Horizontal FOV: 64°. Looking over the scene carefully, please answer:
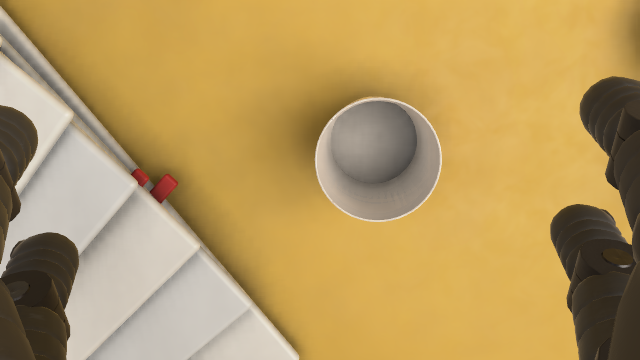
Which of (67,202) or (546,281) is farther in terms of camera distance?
(546,281)

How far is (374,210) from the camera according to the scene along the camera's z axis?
42.3 centimetres

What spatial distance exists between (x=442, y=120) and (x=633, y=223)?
1.375 feet

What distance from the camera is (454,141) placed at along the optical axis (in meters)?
0.500

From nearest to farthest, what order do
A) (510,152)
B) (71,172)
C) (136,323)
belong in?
1. (71,172)
2. (510,152)
3. (136,323)

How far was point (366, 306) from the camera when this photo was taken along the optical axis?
1.781ft

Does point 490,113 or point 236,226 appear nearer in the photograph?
point 490,113

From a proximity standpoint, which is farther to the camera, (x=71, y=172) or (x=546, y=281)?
(x=546, y=281)

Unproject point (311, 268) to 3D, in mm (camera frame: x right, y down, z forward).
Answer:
(-9, 92, 538)

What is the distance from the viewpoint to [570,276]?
5.19 inches

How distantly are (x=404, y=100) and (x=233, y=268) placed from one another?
0.808 feet

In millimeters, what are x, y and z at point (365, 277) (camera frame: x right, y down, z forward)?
(47, 101, 536)

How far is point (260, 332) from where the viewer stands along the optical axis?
0.540 meters

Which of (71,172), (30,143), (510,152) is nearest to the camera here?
(30,143)

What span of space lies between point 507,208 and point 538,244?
1.94 inches

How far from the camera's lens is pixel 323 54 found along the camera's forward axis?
49.1cm

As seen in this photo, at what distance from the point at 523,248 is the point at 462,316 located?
94 mm

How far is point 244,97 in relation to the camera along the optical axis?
1.658ft

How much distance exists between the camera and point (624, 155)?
99mm

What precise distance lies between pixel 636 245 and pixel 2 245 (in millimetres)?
104

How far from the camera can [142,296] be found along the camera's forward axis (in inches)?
20.08

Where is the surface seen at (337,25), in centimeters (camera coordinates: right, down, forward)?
(1.6, -14.5, 48.5)

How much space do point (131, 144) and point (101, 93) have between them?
57 millimetres
